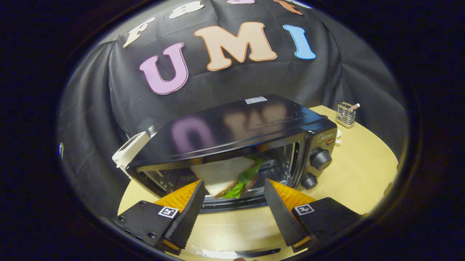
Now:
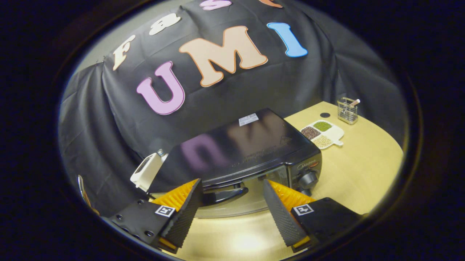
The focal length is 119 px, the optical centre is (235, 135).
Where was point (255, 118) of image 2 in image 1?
[264, 99]
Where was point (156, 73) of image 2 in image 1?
[164, 52]
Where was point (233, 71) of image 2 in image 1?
[242, 60]
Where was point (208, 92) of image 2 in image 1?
[212, 77]
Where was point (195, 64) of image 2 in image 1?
[206, 48]
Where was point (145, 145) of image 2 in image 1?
[135, 124]
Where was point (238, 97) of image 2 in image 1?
[241, 86]
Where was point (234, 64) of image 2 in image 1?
[244, 54]
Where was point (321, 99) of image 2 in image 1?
[320, 103]
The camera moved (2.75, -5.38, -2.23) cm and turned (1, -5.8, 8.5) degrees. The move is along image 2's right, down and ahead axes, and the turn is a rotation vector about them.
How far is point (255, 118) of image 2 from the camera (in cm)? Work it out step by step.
In image 1: (264, 99)
Lens distortion: too large to triangulate
Depth by eye ~ 27.8 cm
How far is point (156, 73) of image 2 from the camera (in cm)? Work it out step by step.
In image 1: (164, 52)
Lens distortion: too large to triangulate
Depth by eye ~ 45.0 cm
